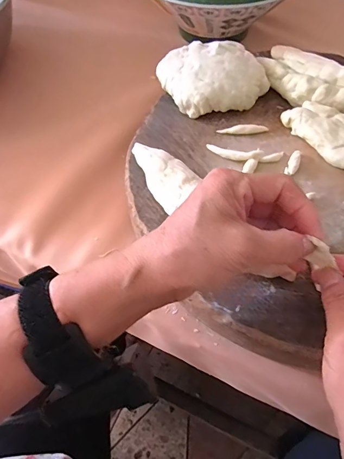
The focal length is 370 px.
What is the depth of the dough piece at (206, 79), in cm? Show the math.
Edge pixels: (158, 79), (268, 79)
True span ~ 11.9 cm
Span in the image = 268 - 158 = 110 px
Distance from the camera = focal length * true span / span in the image = 370 * 11.9 / 110 = 40.0 cm
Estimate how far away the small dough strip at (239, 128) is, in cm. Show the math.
Edge pixels: (216, 130), (268, 128)
True span ~ 5.3 cm
Span in the image = sqrt((268 - 216)**2 + (130 - 128)**2) = 52 px
Distance from the camera = focal length * true span / span in the image = 370 * 5.3 / 52 = 37.7 cm
